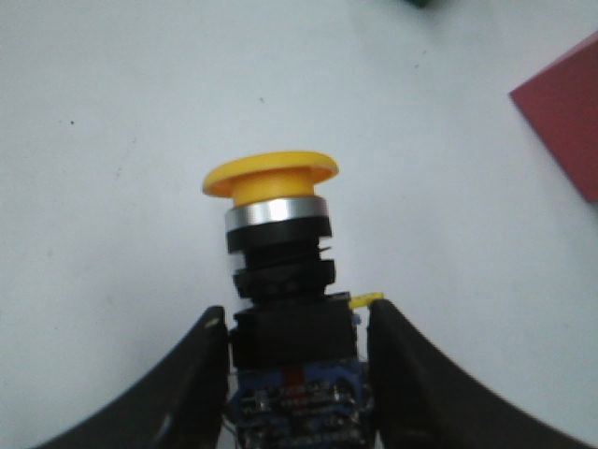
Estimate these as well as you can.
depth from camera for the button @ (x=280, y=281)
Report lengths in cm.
11.1 cm

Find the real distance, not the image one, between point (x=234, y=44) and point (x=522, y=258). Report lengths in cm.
14.8 cm

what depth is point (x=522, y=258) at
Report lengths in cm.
19.3 cm

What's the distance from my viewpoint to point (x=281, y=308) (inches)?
4.3 in

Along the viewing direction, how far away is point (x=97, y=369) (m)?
0.164 m

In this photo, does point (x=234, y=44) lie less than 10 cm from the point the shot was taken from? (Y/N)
N

